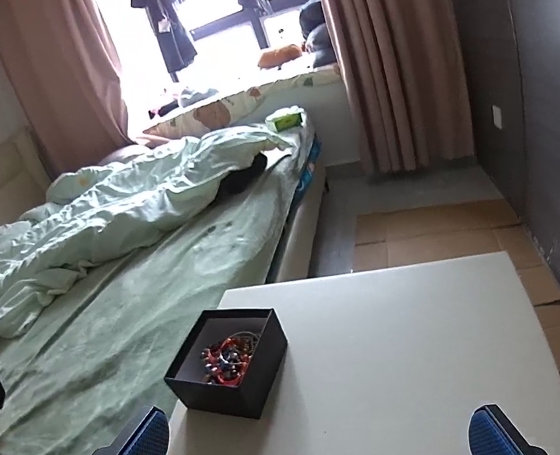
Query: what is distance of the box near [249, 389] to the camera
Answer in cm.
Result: Approximately 32.5 cm.
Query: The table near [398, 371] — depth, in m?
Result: 0.330 m, roughly.
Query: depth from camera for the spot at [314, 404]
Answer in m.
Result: I'd estimate 0.329 m.
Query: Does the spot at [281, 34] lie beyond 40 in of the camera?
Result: Yep
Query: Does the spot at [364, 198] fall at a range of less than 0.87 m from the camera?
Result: Nope
